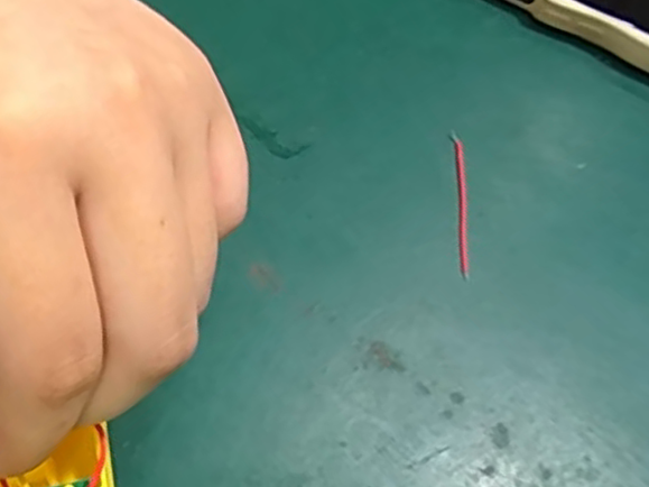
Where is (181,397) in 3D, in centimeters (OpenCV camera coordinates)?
(-3.7, 3.9, 19.0)

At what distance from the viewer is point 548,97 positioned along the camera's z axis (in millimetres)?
258

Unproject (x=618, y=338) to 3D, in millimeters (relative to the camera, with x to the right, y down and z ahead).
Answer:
(80, 25, 220)

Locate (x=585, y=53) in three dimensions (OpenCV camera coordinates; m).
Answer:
(0.092, -0.068, 0.268)

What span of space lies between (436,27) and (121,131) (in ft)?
0.570

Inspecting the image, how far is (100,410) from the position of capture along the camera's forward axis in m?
0.129

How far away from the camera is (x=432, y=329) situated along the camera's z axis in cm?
21.0

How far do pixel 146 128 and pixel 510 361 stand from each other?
12.9 cm

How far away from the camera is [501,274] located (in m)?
0.224

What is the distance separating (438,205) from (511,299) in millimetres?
33

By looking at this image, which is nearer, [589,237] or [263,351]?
[263,351]

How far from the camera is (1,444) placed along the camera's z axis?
126 millimetres

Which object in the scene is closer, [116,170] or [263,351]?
[116,170]

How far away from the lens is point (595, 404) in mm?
210

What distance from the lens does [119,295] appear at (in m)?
0.121

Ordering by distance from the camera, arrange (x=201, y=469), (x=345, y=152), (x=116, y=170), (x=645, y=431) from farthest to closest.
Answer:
(x=345, y=152) → (x=645, y=431) → (x=201, y=469) → (x=116, y=170)

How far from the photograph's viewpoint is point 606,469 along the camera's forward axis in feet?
0.656

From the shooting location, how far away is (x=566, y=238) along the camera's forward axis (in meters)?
0.233

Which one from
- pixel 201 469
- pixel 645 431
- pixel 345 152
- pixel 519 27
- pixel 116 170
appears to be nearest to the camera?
pixel 116 170

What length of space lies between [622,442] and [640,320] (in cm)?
3.6

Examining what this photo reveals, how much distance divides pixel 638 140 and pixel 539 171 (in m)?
0.038

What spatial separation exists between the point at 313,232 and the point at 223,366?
0.047 meters

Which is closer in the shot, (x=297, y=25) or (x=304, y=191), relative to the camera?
(x=304, y=191)
